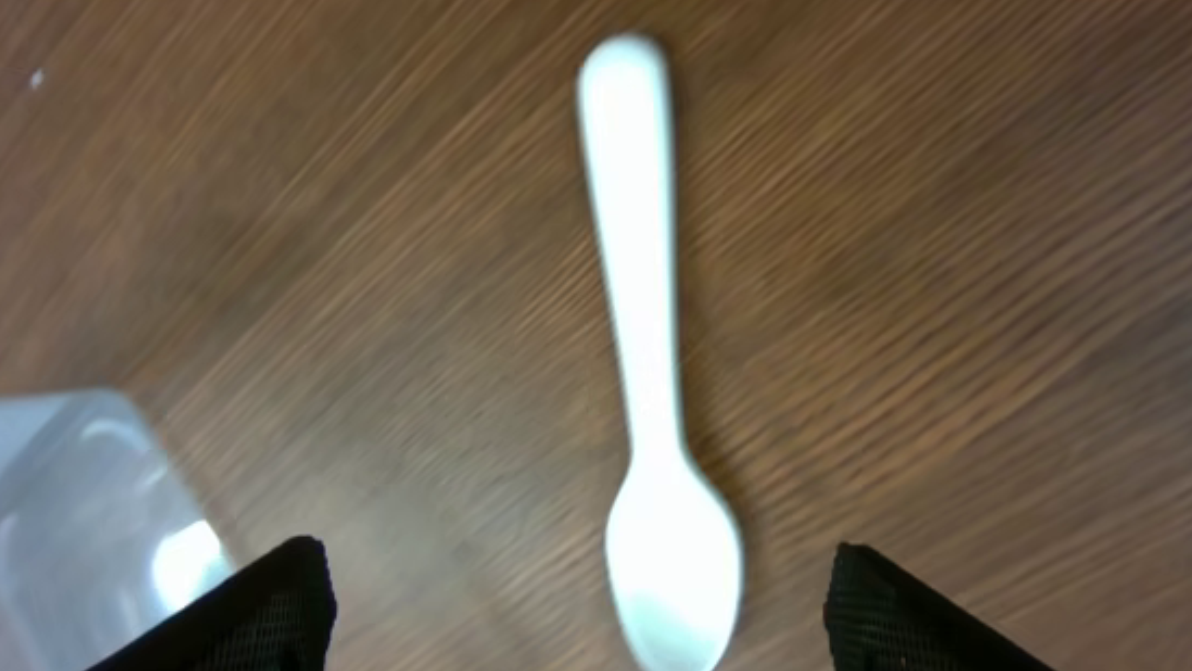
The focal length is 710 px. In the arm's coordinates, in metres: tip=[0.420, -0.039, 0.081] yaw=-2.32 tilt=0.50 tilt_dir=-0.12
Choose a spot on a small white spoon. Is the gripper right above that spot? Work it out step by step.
Small white spoon: pixel (674, 548)
Going straight down, the gripper lands at: (685, 444)
Offset right in the picture ≈ -0.002 m
Offset up in the picture ≈ -0.027 m
Picture right, in the arm's axes = (cos(yaw), sin(yaw)) = (cos(-2.32), sin(-2.32)) = (-0.681, -0.732)
Picture up, in the arm's axes = (-sin(yaw), cos(yaw)) = (0.732, -0.681)
Move = offset right × picture right + offset up × picture up = -0.002 × (-0.681, -0.732) + (-0.027) × (0.732, -0.681) = (-0.018, 0.020) m
Target = tip + move = (0.420, -0.039) + (-0.018, 0.020) = (0.402, -0.019) m
Distance to move = √((-0.018)² + 0.020²) = 0.027 m
Lined up (within 0.02 m)? 0.027 ≥ 0.02, so no
